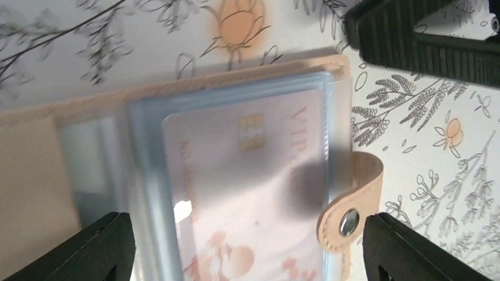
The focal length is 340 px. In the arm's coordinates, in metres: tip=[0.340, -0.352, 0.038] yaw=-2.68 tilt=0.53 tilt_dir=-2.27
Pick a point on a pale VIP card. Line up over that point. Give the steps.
Pale VIP card: pixel (245, 152)
Spot straight below the gripper: (228, 207)
Gap right in the picture ≈ 0.006 m
Gap up in the picture ≈ 0.017 m
Picture right, in the arm's axes = (cos(yaw), sin(yaw)) = (cos(-2.68), sin(-2.68)) = (-0.895, -0.445)
Picture up, in the arm's axes = (-sin(yaw), cos(yaw)) = (0.445, -0.895)
Move = gap right × picture right + gap up × picture up = 0.006 × (-0.895, -0.445) + 0.017 × (0.445, -0.895) = (0.002, -0.018) m
Goal = tip + move = (0.340, -0.352) + (0.002, -0.018) = (0.342, -0.370) m
Length of the move = √(0.002² + (-0.018)²) = 0.018 m
Lined up to begin with (within 0.02 m)? 0.018 < 0.02, so yes
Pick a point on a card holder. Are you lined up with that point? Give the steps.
Card holder: pixel (55, 150)
Spot straight below the gripper: (228, 207)
Gap right in the picture ≈ -0.045 m
Gap up in the picture ≈ 0.026 m
Picture right, in the arm's axes = (cos(yaw), sin(yaw)) = (cos(-2.68), sin(-2.68)) = (-0.895, -0.445)
Picture up, in the arm's axes = (-sin(yaw), cos(yaw)) = (0.445, -0.895)
Move = gap right × picture right + gap up × picture up = -0.045 × (-0.895, -0.445) + 0.026 × (0.445, -0.895) = (0.052, -0.003) m
Goal = tip + move = (0.340, -0.352) + (0.052, -0.003) = (0.392, -0.355) m
Length of the move = √(0.052² + (-0.003)²) = 0.052 m
Lined up (within 0.02 m)? 0.052 ≥ 0.02, so no
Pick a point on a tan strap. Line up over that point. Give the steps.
Tan strap: pixel (360, 199)
Spot straight below the gripper: (228, 207)
Gap right in the picture ≈ 0.042 m
Gap up in the picture ≈ -0.002 m
Picture right, in the arm's axes = (cos(yaw), sin(yaw)) = (cos(-2.68), sin(-2.68)) = (-0.895, -0.445)
Picture up, in the arm's axes = (-sin(yaw), cos(yaw)) = (0.445, -0.895)
Move = gap right × picture right + gap up × picture up = 0.042 × (-0.895, -0.445) + (-0.002) × (0.445, -0.895) = (-0.038, -0.017) m
Goal = tip + move = (0.340, -0.352) + (-0.038, -0.017) = (0.302, -0.369) m
Length of the move = √((-0.038)² + (-0.017)²) = 0.042 m
Lined up to begin with (within 0.02 m)? 0.042 ≥ 0.02, so no
